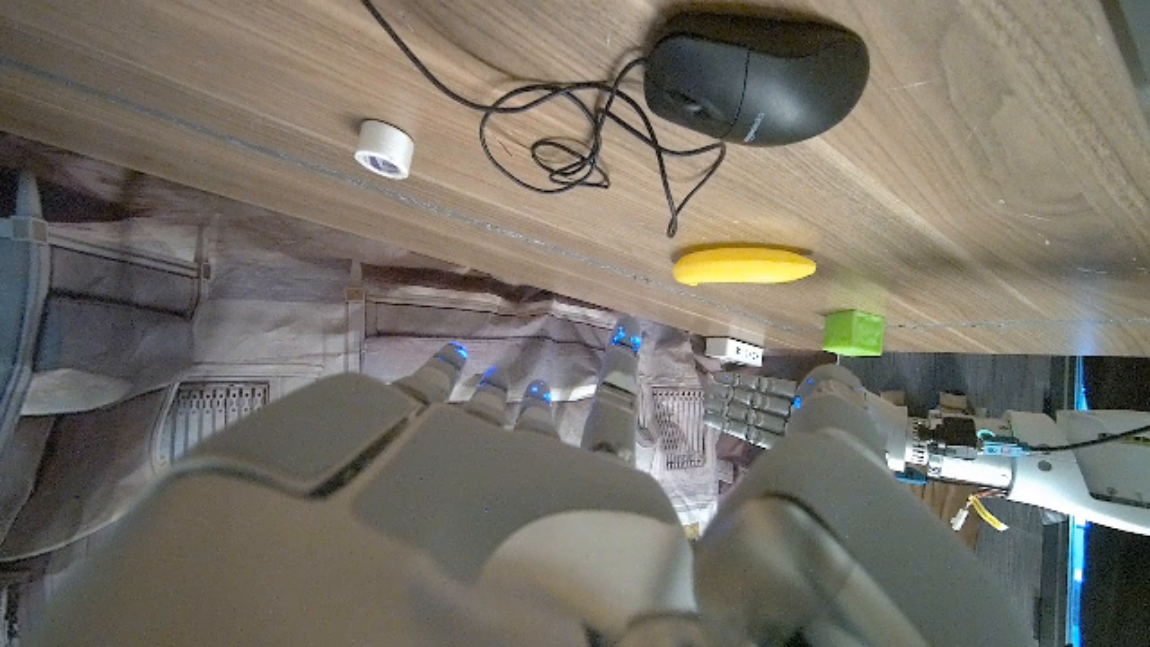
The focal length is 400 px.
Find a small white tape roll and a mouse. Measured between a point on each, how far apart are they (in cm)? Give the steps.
Small white tape roll: pixel (378, 148), depth ≈ 31.4 cm
Mouse: pixel (755, 81), depth ≈ 18.2 cm
Offset in the image plane ≈ 24.1 cm
Depth offset = 31.4 − 18.2 = 13.2 cm
Total distance = √(offset in the image plane² + depth offset²) = √(24.1² + 13.2²) = 27.5 cm
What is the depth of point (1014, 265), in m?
0.367
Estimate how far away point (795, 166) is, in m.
0.280
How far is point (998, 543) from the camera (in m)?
1.499
